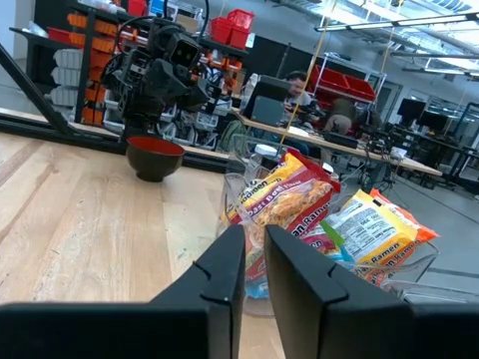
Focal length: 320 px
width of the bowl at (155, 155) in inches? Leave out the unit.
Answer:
4.0
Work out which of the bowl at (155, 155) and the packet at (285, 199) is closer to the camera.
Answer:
packet
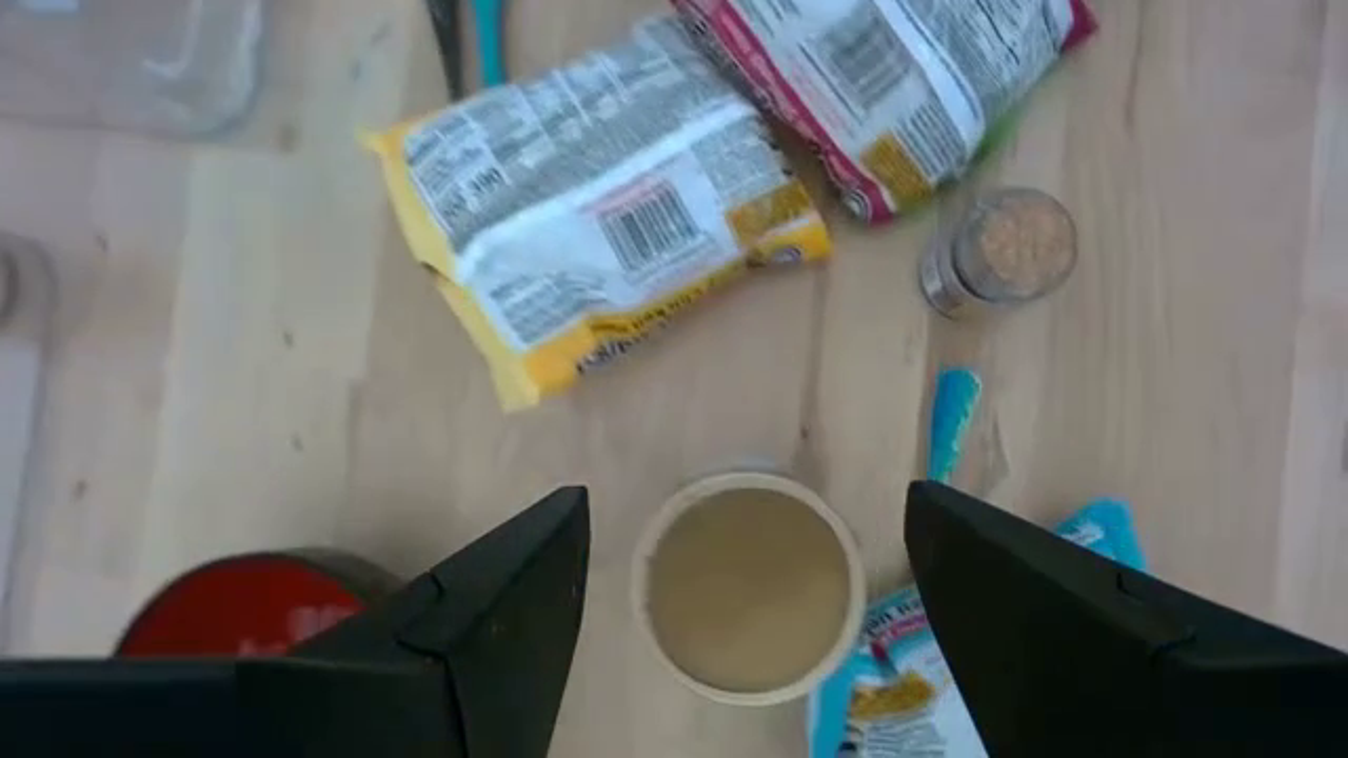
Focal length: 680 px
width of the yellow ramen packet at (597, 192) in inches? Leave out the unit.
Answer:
5.0
